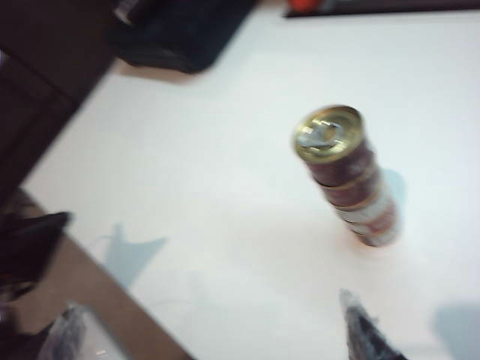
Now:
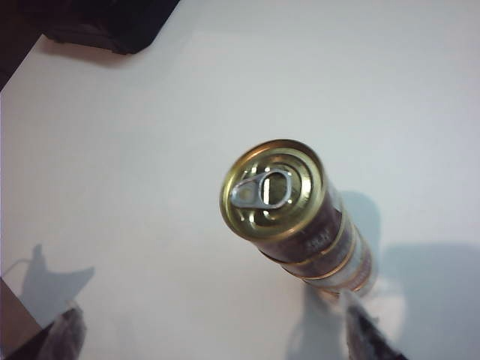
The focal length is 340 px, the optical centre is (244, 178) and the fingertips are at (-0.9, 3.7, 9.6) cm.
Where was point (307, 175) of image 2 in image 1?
[351, 126]
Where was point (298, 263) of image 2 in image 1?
[342, 188]
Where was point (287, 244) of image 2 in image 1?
[336, 167]
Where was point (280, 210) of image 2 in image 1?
[332, 147]
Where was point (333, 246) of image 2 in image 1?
[366, 176]
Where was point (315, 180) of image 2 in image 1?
[356, 128]
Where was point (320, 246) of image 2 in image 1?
[358, 170]
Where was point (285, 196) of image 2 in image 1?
[335, 136]
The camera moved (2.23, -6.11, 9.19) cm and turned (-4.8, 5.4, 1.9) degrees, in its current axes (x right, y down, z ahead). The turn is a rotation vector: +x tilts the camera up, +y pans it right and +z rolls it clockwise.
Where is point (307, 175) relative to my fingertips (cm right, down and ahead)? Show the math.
Match in image 1: (351, 126)
Lens distortion: small
Corrected for the turn = (351, 126) rotated by (4.8, -5.4, -1.9) degrees = (316, 95)
Shift in y = 95 - 175 = -80 px
Pixels from centre = 95 - 178 = -83 px
Depth = (focal length * move down - pixels from centre * move ahead) / shift = (340 * (-6.11) - (-83) * 9.19) / (-80) = (-2077.4 - (-762.77)) / (-80) = -1314.63 / (-80) = 16.4 cm
Right of the camera = (x - centre x) * depth / focal length = (307 - 244) * 16.4 / 340 = 3.0 cm
Down from the camera = (y - centre y) * depth / focal length = (175 - 178) * 16.4 / 340 = -0.1 cm
Offset = (right, down, depth) - fingertips = (3.0, -0.1, 16.4) - (-0.9, 3.7, 9.6) = (3.9, -3.8, 6.8) cm
Would closing now pinch that exact spot? no
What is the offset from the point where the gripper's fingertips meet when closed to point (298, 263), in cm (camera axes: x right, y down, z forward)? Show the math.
Match in image 1: (342, 188)
Lens distortion: small
Corrected for the turn = (342, 188) rotated by (4.8, -5.4, -1.9) degrees = (308, 157)
Shift in y = 157 - 263 = -106 px
Pixels from centre = 157 - 178 = -21 px
Depth = (focal length * move down - pixels from centre * move ahead) / shift = (340 * (-6.11) - (-21) * 9.19) / (-106) = (-2077.4 - (-192.99)) / (-106) = -1884.41 / (-106) = 17.8 cm
Right of the camera = (x - centre x) * depth / focal length = (298 - 244) * 17.8 / 340 = 2.8 cm
Down from the camera = (y - centre y) * depth / focal length = (263 - 178) * 17.8 / 340 = 4.5 cm
Offset = (right, down, depth) - fingertips = (2.8, 4.5, 17.8) - (-0.9, 3.7, 9.6) = (3.7, 0.8, 8.2) cm
Would closing now pinch that exact spot? no
